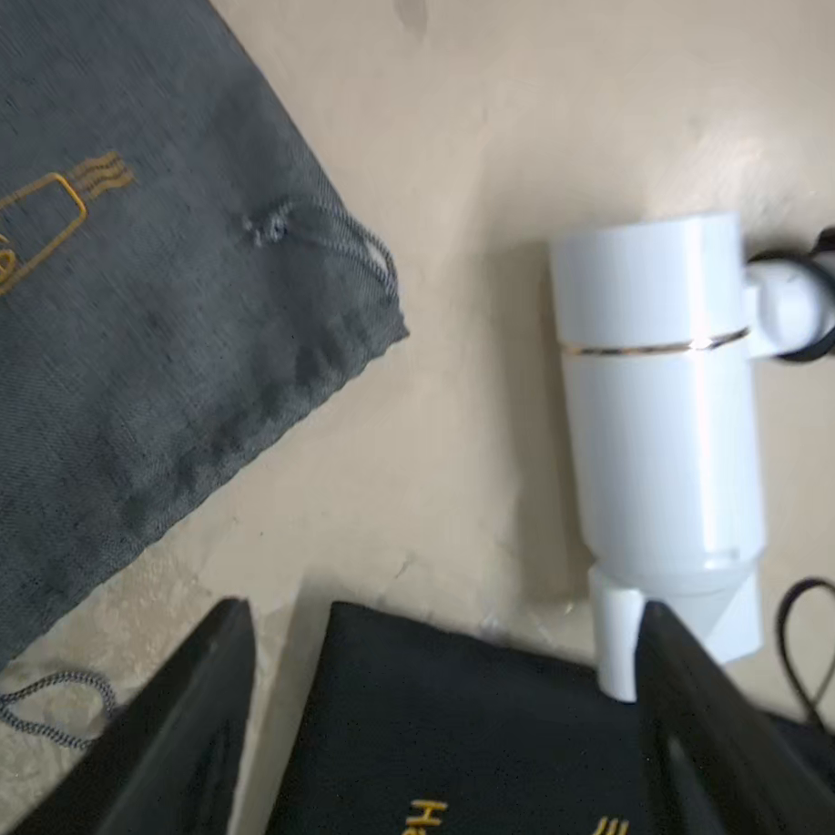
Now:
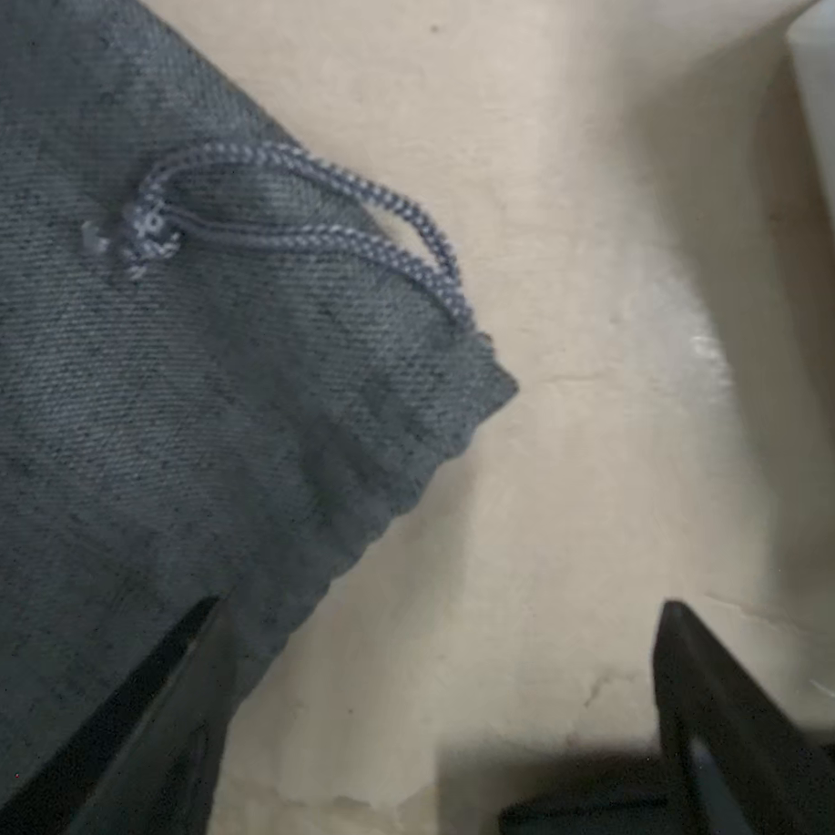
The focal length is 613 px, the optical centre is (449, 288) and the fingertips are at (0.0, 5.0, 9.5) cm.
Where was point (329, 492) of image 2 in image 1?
[309, 368]
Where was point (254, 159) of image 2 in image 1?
[331, 211]
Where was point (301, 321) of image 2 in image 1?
[328, 280]
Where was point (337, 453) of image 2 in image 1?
[319, 349]
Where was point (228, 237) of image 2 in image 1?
[308, 237]
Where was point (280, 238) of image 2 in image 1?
[331, 243]
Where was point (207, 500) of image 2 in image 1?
[237, 369]
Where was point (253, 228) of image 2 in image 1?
[320, 236]
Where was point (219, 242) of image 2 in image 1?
[303, 238]
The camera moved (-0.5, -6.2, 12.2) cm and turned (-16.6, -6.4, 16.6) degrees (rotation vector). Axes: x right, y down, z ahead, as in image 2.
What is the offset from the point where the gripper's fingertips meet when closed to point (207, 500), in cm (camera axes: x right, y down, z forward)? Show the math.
In image 1: (237, 369)
Lens distortion: small
With the camera's turn undone = (237, 369) rotated by (16.6, 6.4, -16.6) degrees = (317, 238)
Shift in y = 238 - 500 = -262 px
Pixels from centre = 238 - 288 = -50 px
Depth = (focal length · move down - pixels from centre · move ahead) / shift = (613 · (-6.2) - (-50) · 12.2) / (-262) = (-3800.6 - (-610)) / (-262) = -3190.6 / (-262) = 12.2 cm
Right of the camera ≈ -4.8 cm
Down from the camera ≈ 4.0 cm
Offset = (right, down, depth) - fingertips = (-4.8, 4.0, 12.2) - (0.0, 5.0, 9.5) = (-4.8, -1.0, 2.7) cm
Between the fingers? no
